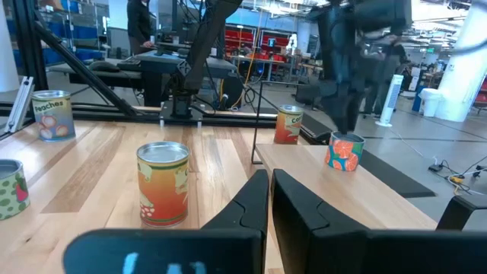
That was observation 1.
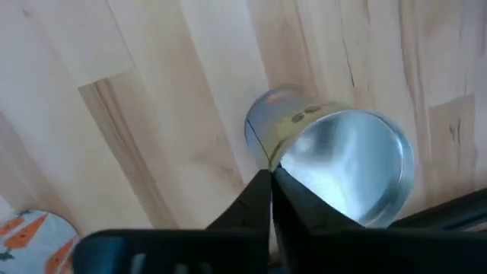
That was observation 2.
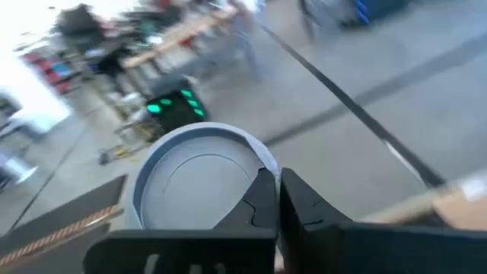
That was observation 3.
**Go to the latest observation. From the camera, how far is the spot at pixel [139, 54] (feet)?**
7.7 feet.

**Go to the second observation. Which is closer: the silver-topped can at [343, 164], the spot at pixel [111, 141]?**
The silver-topped can at [343, 164].

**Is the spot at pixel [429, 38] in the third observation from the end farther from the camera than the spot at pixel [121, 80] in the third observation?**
Yes.

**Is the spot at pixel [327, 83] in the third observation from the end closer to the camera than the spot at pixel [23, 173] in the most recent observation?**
Yes.

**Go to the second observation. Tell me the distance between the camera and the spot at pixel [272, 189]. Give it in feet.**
0.3 feet.

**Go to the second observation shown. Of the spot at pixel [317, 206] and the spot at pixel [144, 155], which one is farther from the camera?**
The spot at pixel [144, 155].

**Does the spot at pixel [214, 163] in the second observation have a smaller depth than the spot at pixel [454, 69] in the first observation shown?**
Yes.

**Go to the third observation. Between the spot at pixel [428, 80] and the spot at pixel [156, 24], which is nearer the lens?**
The spot at pixel [428, 80].

